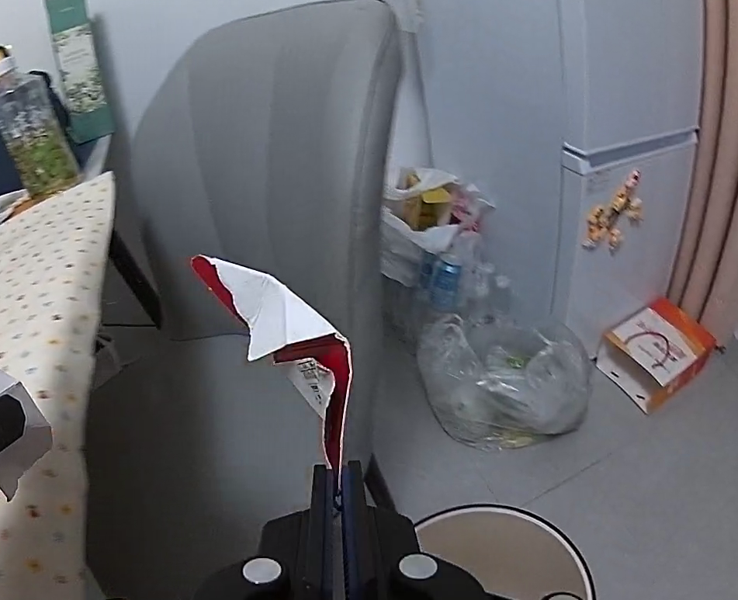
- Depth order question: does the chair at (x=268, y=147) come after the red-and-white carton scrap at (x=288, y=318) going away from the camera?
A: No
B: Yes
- B
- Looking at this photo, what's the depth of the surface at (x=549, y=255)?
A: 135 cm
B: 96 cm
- B
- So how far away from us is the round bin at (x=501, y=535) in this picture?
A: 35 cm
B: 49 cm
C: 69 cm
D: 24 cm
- B
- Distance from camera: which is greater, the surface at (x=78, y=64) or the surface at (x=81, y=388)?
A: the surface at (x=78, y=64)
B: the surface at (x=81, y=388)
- A
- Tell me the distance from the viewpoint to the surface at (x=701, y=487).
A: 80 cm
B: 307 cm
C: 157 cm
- A
